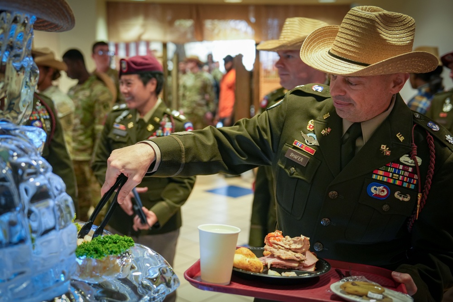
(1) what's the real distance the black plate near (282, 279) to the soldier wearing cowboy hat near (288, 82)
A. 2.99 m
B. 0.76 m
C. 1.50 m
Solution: C
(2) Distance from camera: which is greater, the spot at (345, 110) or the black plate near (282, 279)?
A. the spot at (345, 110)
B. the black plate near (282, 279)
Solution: A
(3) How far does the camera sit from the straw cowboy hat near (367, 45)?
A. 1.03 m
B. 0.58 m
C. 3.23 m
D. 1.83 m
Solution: D
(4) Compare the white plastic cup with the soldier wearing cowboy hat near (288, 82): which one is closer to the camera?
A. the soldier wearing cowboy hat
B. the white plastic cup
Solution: B
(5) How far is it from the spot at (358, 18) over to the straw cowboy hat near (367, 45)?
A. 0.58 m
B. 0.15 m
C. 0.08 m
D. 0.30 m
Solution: C
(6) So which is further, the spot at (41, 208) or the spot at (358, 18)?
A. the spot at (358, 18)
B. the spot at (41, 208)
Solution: A
